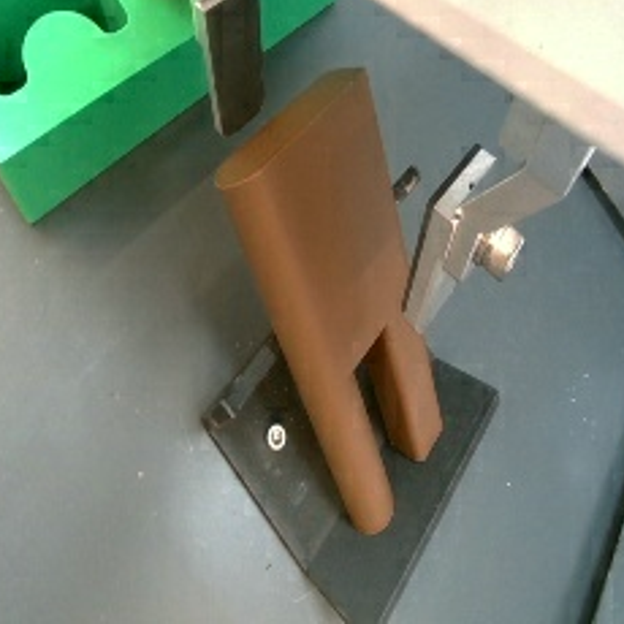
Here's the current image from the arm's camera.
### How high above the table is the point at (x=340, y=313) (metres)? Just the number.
0.083

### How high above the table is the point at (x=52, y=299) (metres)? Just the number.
0.000

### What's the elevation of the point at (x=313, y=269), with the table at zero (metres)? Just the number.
0.094

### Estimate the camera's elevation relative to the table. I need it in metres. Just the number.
0.225

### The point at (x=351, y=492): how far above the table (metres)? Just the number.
0.037

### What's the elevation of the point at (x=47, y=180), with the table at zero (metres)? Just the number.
0.022

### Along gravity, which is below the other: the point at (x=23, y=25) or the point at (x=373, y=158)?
point at (x=23, y=25)

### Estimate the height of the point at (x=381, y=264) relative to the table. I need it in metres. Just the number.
0.083

